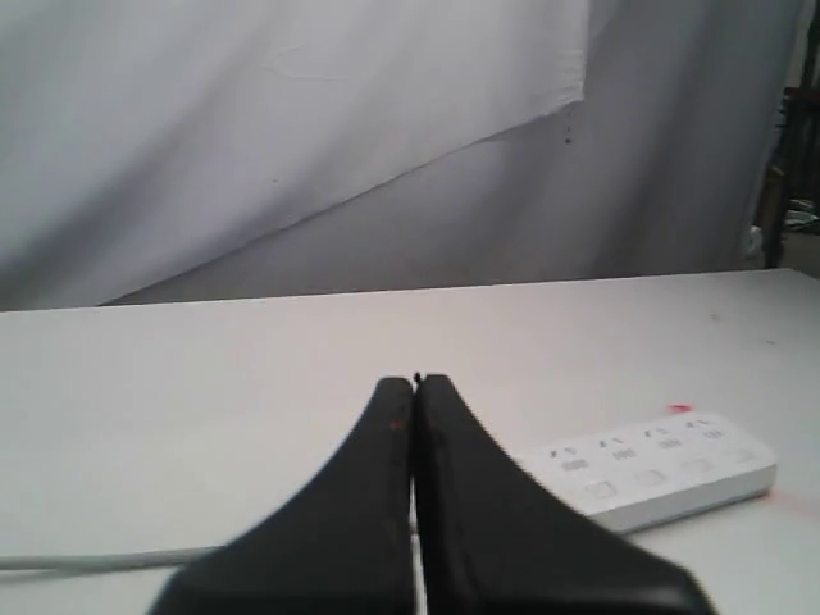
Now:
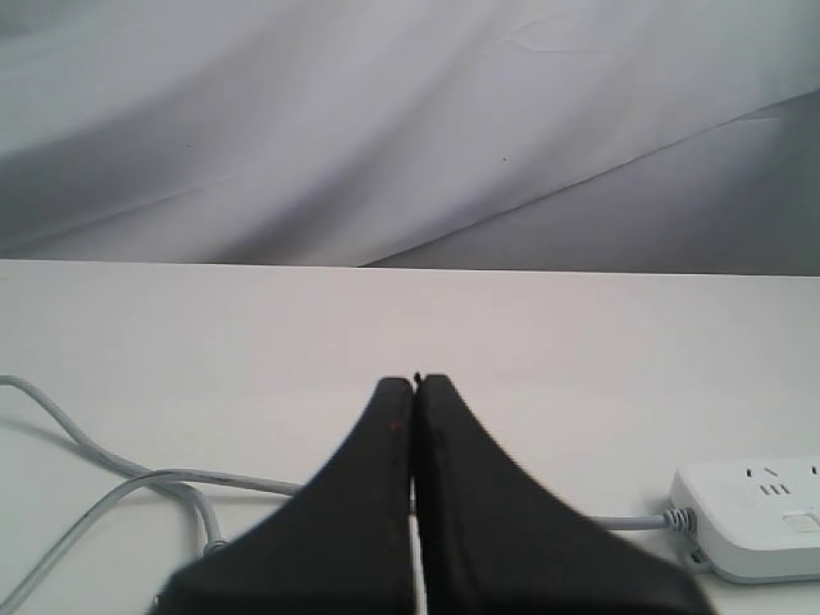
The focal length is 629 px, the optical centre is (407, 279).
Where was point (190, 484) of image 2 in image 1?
out of view
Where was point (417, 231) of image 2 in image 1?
[187, 255]
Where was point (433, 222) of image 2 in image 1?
[204, 245]
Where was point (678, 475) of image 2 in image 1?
hidden
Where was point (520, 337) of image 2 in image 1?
[292, 356]
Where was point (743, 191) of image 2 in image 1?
[490, 204]
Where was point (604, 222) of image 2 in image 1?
[375, 237]
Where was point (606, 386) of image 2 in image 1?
hidden
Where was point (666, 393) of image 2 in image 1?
hidden
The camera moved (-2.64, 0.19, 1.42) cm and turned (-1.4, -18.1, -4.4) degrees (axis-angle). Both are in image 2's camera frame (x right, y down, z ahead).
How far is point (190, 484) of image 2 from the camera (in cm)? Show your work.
Match in image 1: out of view, so can't triangulate
Depth by eye ≈ 38.3 cm
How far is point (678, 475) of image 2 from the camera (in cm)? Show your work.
Match in image 1: hidden, so can't triangulate
Depth by eye ≈ 36.8 cm
